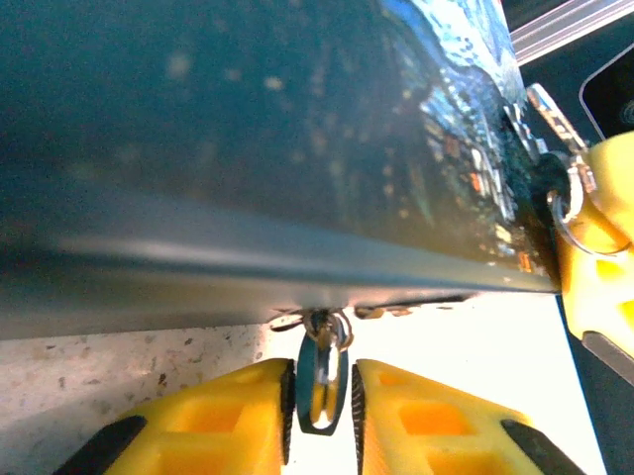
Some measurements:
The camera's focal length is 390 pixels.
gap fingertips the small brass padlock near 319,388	1.9 centimeters
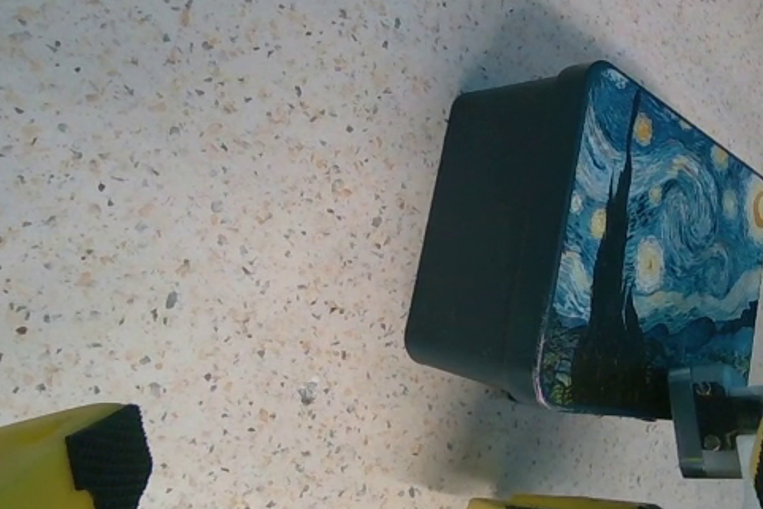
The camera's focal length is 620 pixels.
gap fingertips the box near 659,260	18.8 centimeters
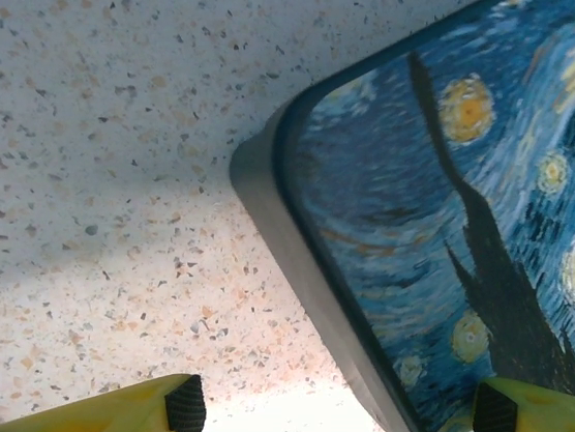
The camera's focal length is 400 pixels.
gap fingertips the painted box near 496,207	5.5 centimeters
